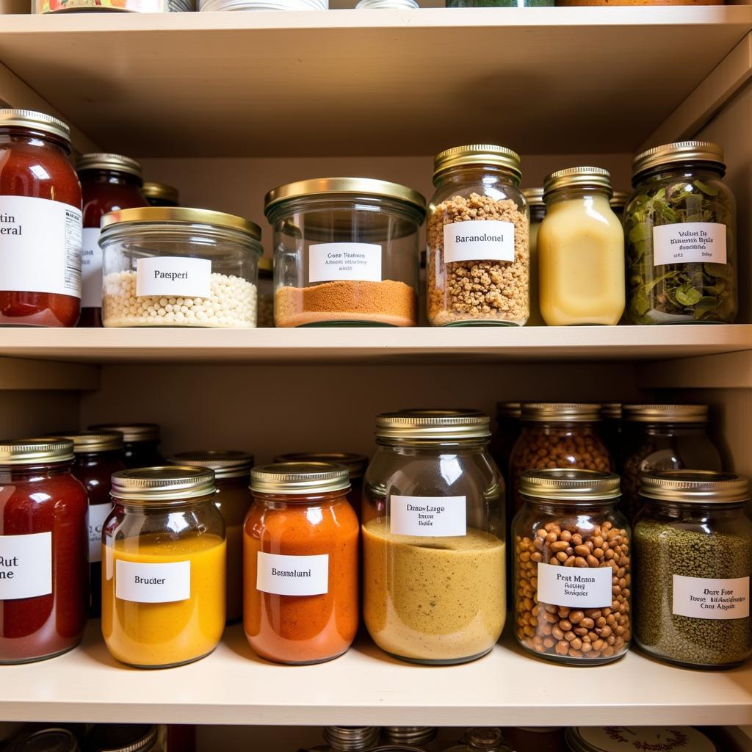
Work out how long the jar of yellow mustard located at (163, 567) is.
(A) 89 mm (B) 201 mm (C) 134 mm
C
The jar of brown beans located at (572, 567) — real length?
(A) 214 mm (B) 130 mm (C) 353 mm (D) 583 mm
B
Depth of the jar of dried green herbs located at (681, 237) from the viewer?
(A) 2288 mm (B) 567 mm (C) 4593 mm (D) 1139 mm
B
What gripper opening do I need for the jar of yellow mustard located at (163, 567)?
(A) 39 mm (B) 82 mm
B
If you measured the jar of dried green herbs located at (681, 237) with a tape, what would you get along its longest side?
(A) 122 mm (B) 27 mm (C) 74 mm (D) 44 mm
A
